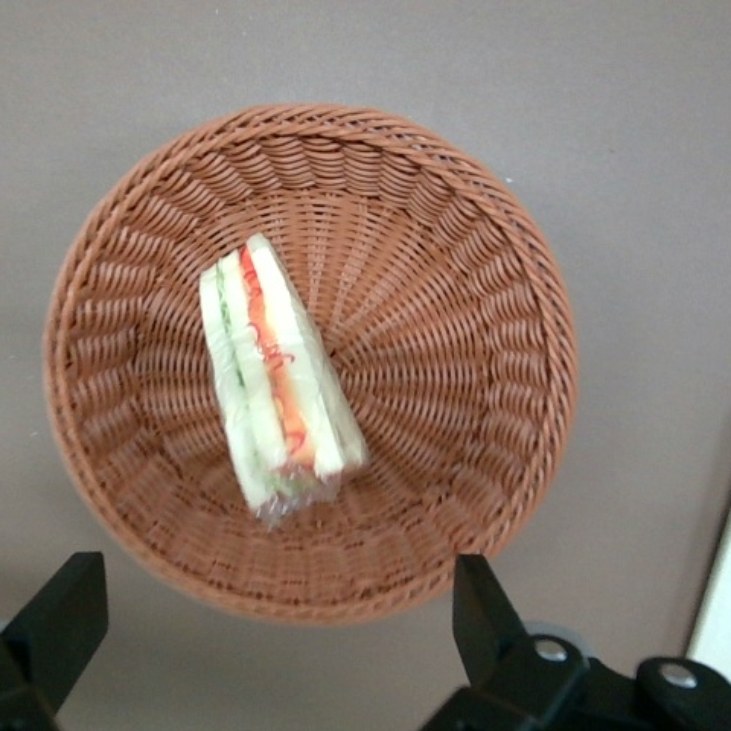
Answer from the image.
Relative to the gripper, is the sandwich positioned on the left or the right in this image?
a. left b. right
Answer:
a. left
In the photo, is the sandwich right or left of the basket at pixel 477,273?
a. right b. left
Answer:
b. left
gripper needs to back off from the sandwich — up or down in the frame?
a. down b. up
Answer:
a. down
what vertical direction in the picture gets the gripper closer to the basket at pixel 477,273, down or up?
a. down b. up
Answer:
b. up
